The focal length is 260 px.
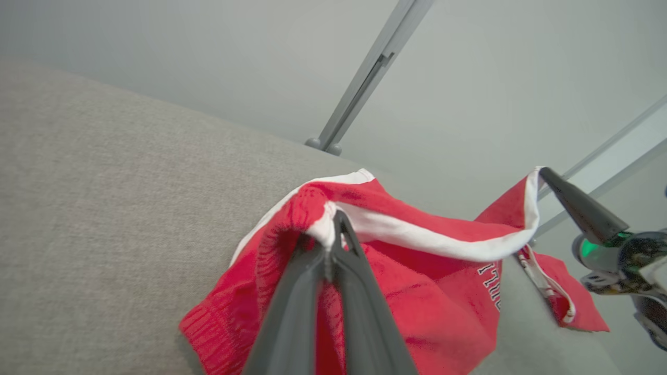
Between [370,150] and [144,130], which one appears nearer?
[144,130]

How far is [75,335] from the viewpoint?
4.44 inches

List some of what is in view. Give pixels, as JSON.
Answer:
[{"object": "garment", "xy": [433, 292]}]

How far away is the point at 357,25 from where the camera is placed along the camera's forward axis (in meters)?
0.511

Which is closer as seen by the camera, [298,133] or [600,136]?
[298,133]

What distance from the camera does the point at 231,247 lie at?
0.186 m

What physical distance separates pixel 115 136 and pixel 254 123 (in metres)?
0.417

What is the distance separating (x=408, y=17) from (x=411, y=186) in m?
0.367

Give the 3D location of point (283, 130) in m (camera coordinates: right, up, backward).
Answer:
(-0.125, 0.171, -0.640)

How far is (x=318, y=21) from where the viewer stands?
49.1 cm

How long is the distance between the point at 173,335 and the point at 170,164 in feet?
0.460

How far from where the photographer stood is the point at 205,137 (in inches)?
10.36

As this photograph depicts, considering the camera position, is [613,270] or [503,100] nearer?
[613,270]

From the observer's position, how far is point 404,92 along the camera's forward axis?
652 mm

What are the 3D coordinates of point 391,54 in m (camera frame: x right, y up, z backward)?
(0.131, 0.329, -0.577)

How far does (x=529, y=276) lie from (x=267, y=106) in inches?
24.71

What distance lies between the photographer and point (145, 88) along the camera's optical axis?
497mm

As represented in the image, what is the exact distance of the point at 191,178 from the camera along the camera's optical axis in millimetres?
213
